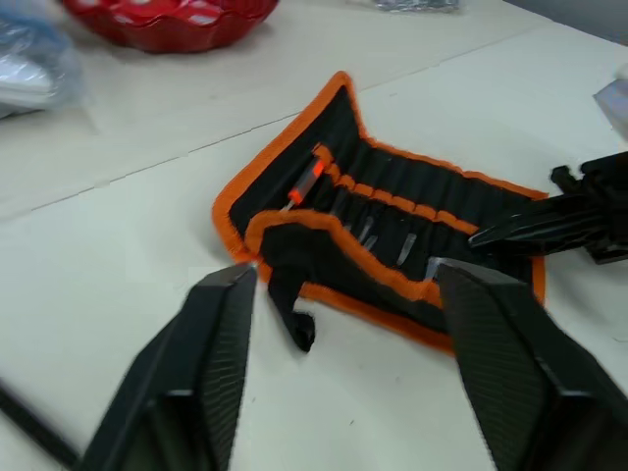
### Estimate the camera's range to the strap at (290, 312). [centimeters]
21.3

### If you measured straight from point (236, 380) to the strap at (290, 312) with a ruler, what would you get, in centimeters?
13.9

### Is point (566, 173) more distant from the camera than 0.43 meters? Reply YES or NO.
NO

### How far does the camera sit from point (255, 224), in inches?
8.4

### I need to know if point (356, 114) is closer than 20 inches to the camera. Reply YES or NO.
YES

